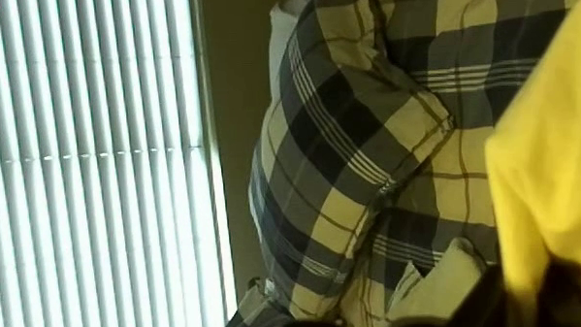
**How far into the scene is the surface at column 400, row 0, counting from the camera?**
Roughly 121 centimetres

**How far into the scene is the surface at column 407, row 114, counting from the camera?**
Roughly 111 centimetres

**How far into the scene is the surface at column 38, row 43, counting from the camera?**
Roughly 157 centimetres

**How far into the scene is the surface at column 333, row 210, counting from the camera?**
Roughly 121 centimetres

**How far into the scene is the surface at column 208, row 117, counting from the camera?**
Roughly 179 centimetres

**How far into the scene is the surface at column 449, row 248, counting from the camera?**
Roughly 108 centimetres

